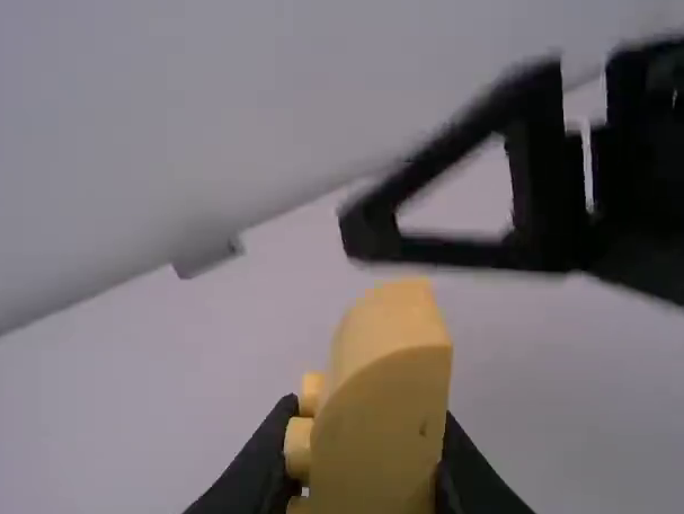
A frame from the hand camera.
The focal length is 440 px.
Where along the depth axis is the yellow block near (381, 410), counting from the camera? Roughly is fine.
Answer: ~6 cm
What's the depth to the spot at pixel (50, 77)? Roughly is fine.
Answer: ~31 cm
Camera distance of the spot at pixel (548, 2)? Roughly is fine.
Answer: ~54 cm
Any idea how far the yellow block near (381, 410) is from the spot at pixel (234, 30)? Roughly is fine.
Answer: ~37 cm
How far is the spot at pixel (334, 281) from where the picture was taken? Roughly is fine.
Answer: ~40 cm
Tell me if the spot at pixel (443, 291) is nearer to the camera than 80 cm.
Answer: Yes
